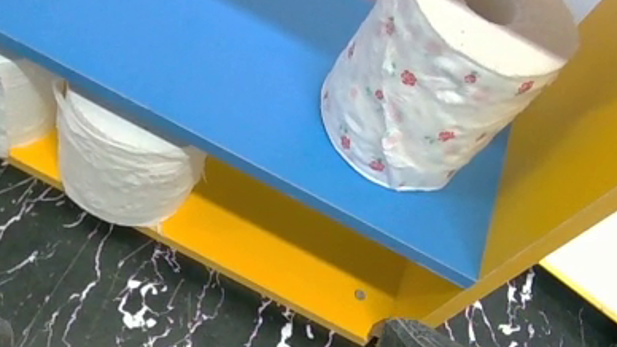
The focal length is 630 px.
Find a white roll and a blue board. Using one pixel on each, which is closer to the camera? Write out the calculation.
White roll: at (461, 38), depth ≈ 31.3 cm
Blue board: at (172, 18), depth ≈ 42.4 cm
Compare the depths: 31.3 < 42.4
Closer to the camera: white roll
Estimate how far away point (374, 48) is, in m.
0.353
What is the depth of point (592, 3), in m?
0.582
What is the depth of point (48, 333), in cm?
45.5
